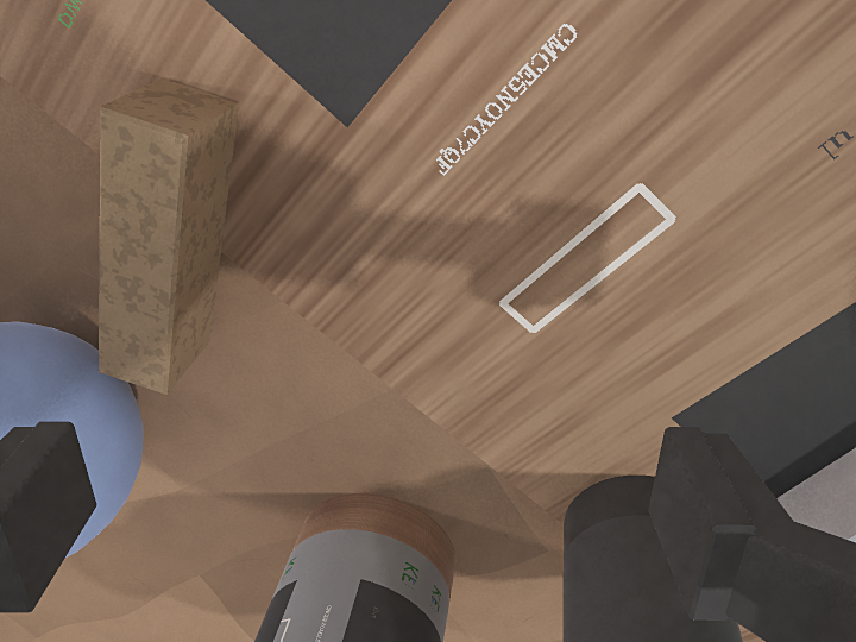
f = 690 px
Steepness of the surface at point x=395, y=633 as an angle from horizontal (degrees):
90
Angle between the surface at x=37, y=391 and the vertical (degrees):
13
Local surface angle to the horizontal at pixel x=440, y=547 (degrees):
90
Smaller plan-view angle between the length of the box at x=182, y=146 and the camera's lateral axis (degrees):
74
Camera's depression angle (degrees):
57
